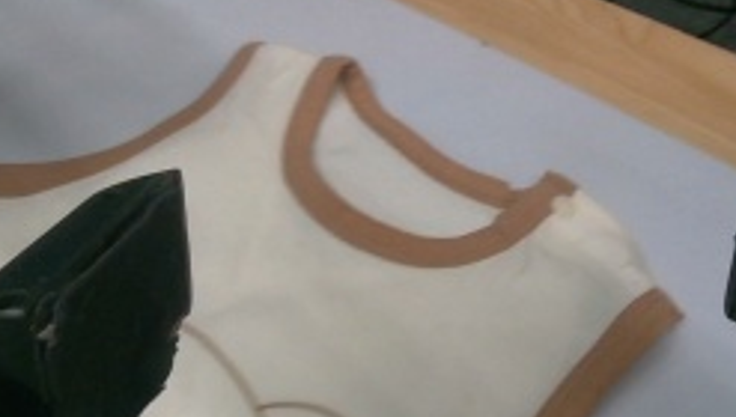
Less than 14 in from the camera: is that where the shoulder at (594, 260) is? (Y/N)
Y
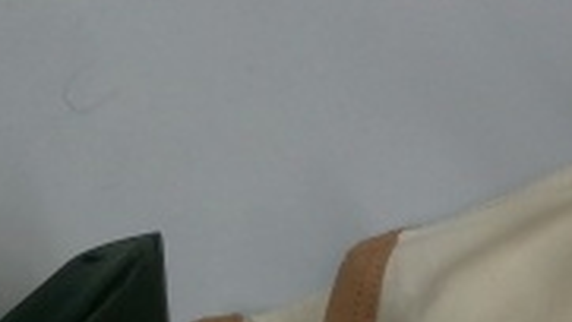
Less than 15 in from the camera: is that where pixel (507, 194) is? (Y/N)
Y
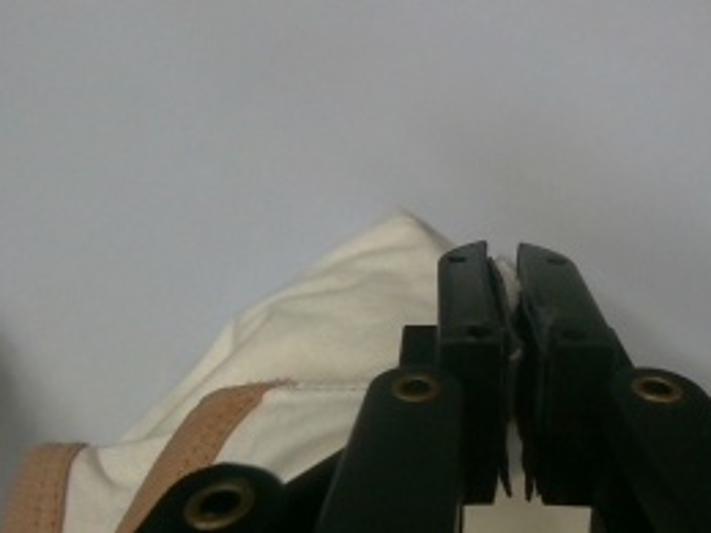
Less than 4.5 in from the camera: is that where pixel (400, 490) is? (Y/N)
Y
